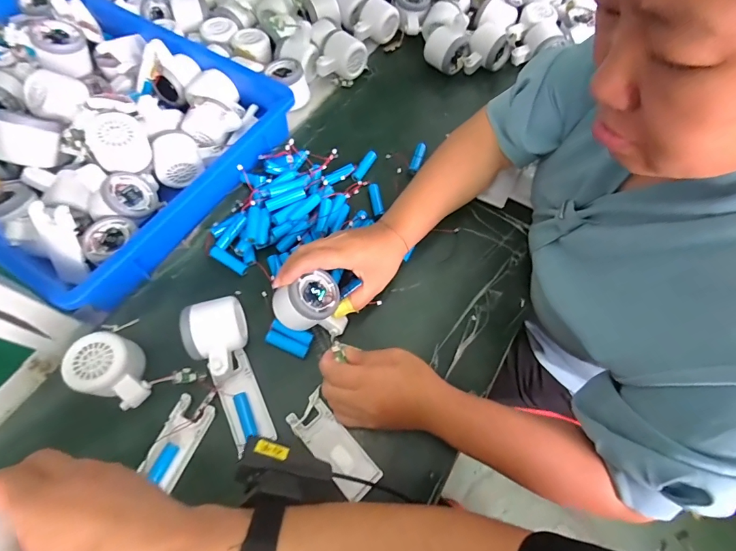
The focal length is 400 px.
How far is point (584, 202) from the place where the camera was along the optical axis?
0.39m

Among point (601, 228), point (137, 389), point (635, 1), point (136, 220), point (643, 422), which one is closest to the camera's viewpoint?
point (635, 1)

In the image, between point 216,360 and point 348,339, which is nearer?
point 216,360

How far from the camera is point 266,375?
1.458ft

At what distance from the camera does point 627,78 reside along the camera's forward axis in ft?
0.69

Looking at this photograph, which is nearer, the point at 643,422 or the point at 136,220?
the point at 643,422

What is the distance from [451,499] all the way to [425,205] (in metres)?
0.93

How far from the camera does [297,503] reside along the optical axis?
0.959ft

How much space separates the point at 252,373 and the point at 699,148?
42.5cm

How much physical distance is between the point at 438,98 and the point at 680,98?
0.49 meters

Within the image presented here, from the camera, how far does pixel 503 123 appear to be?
0.46 meters

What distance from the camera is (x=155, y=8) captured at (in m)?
0.66

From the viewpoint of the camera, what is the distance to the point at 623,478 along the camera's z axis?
349mm

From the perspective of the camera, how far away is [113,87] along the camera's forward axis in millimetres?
567

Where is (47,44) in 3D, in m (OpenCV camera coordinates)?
(-0.417, -0.302, 0.521)

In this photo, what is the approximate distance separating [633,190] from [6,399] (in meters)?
0.66

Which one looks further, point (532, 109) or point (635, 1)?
point (532, 109)

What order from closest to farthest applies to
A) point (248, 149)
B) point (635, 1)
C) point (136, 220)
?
point (635, 1) < point (136, 220) < point (248, 149)

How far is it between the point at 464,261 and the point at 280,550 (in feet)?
1.17

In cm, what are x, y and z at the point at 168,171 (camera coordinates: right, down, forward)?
(-25.2, -13.3, 50.9)

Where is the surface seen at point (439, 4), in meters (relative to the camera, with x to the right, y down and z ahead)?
(0.122, -0.463, 0.655)

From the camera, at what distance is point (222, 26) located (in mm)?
620

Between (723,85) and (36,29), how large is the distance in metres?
0.74
